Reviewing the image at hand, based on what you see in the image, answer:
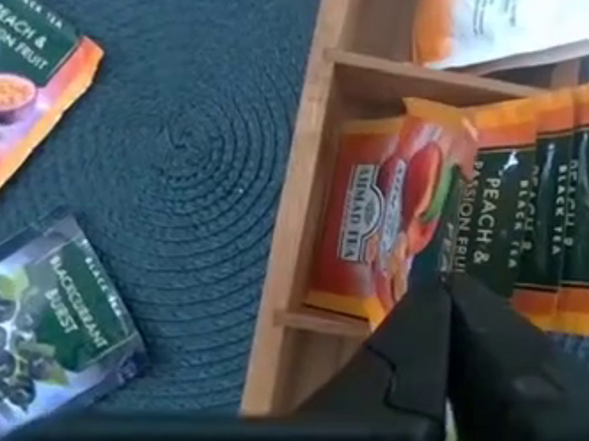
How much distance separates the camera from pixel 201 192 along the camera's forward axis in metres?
0.220

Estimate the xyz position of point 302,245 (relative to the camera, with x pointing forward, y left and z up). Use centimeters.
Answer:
(16.5, -0.3, -0.7)

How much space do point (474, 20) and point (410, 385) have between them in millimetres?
140

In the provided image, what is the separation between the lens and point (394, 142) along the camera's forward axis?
16.9 centimetres

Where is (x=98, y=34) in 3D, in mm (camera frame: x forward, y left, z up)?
(232, 73, 71)

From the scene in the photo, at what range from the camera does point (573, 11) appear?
0.144 metres

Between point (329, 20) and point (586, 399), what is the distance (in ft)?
0.451

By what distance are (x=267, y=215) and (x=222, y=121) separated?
39mm

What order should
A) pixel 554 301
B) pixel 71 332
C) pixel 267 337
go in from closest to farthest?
pixel 554 301
pixel 267 337
pixel 71 332

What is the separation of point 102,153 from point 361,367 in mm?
181

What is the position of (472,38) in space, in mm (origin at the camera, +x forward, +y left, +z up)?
(169, -55, 56)

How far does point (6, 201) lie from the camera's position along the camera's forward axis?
230 mm

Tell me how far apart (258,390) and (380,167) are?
72mm

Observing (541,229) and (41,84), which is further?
(41,84)

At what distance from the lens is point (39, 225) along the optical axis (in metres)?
0.223

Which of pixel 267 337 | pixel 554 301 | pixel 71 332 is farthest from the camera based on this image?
pixel 71 332

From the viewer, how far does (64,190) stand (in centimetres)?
22.7

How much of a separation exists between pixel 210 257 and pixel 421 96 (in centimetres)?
9.7

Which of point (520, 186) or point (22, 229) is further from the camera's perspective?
point (22, 229)

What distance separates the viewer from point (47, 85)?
22.8 cm

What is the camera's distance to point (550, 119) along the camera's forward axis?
14.4cm

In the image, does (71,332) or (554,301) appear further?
(71,332)

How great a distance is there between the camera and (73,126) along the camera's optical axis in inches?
9.03
